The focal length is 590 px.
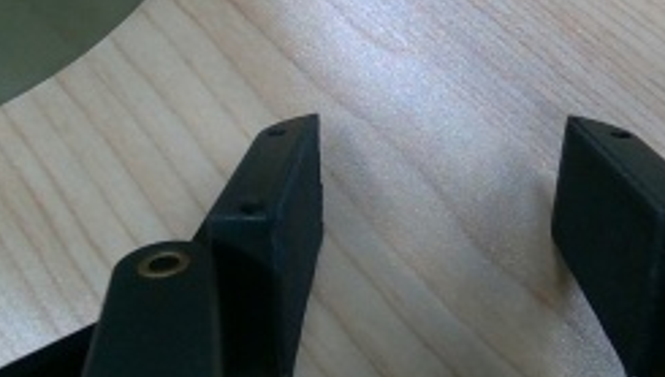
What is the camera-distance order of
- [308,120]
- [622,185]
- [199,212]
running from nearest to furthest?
[622,185] < [308,120] < [199,212]

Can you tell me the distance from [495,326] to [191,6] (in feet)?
0.298

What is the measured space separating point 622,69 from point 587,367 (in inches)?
2.33

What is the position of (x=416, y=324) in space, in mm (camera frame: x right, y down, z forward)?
(15, 24, 105)

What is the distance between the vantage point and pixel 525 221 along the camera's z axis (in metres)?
0.108

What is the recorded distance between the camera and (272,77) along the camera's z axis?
0.122 meters

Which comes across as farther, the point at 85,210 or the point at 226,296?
the point at 85,210

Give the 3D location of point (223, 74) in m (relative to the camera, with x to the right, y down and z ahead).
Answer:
(-0.022, -0.024, 0.123)

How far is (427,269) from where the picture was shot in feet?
0.353

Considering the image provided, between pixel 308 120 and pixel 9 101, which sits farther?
pixel 9 101

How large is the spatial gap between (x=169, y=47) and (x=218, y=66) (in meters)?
0.012

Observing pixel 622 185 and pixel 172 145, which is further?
pixel 172 145

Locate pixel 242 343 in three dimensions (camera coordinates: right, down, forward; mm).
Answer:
(-11, 19, 76)

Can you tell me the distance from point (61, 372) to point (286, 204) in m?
0.030

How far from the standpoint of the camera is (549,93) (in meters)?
0.115

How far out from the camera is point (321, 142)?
4.60 inches

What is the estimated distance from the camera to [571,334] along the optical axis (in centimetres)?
10.2

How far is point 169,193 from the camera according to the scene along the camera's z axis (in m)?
0.117

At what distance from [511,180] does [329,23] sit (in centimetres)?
5.1

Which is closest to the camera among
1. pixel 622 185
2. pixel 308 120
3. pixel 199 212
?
pixel 622 185

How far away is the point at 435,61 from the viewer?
0.120 meters

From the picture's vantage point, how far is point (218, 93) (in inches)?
4.81
